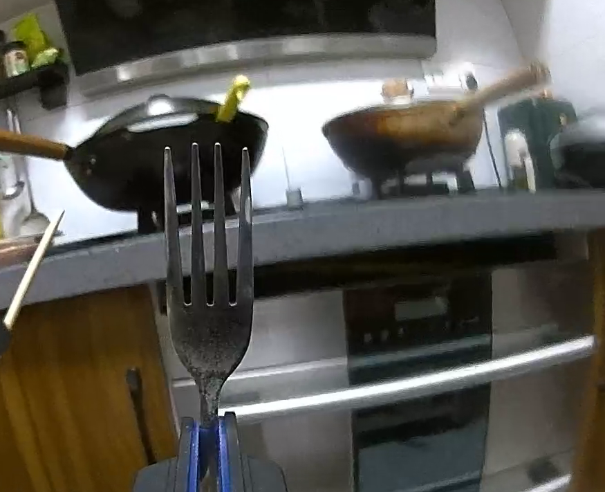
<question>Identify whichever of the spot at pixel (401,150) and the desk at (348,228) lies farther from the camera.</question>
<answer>The spot at pixel (401,150).</answer>
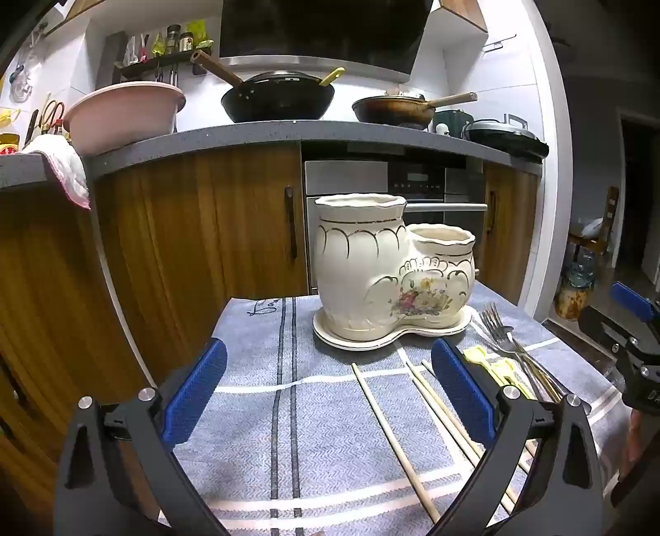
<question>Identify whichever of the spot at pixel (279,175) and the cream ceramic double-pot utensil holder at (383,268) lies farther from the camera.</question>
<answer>The spot at pixel (279,175).</answer>
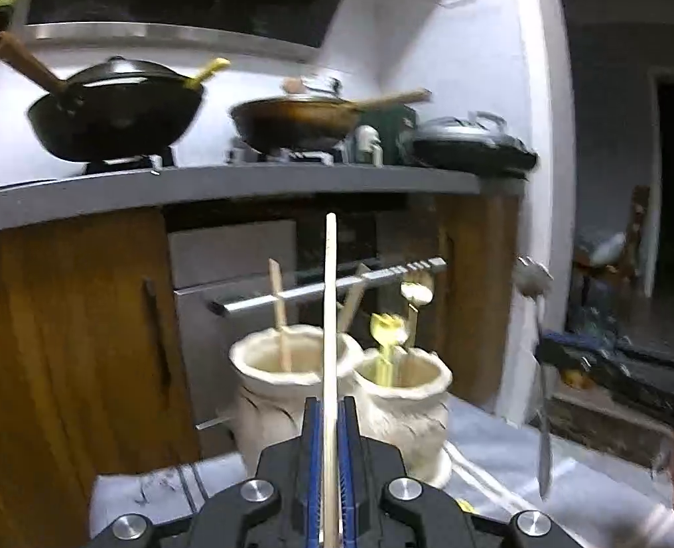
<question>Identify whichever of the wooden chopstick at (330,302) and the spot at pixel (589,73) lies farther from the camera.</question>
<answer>The spot at pixel (589,73).</answer>
